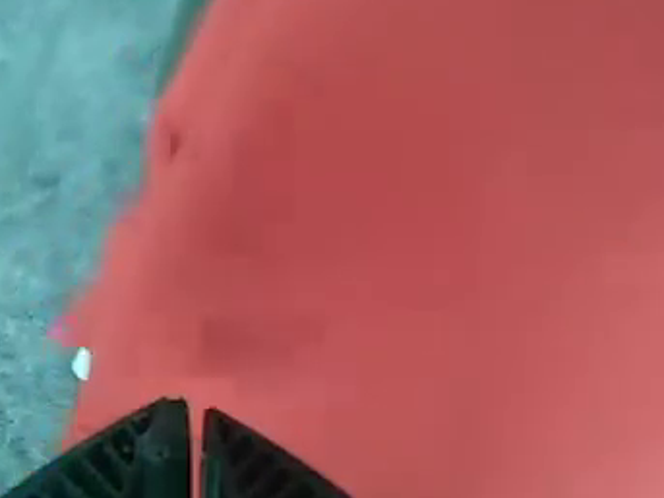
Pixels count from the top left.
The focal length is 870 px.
viewer distance to the red shirt @ [484, 208]: 18.0 centimetres
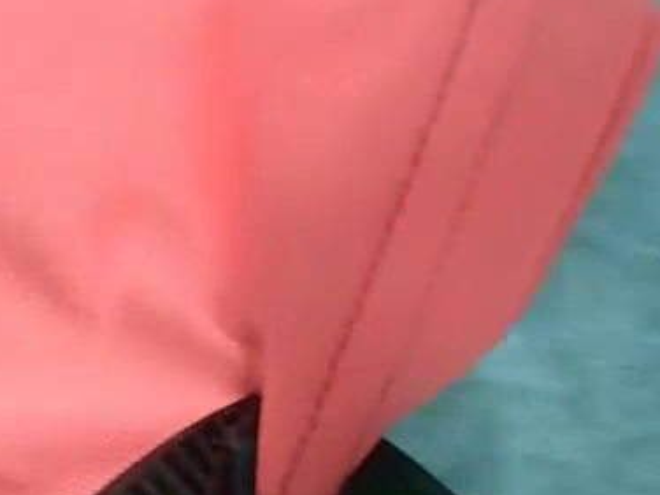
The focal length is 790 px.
viewer distance to the red shirt @ [79, 171]: 11.9 centimetres
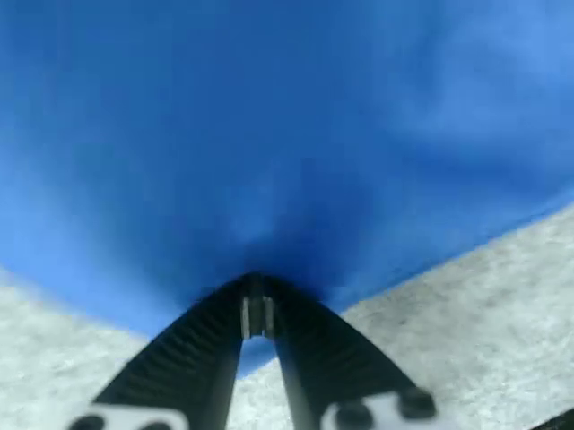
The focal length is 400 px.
viewer distance to point [552, 193]: 13.8 centimetres
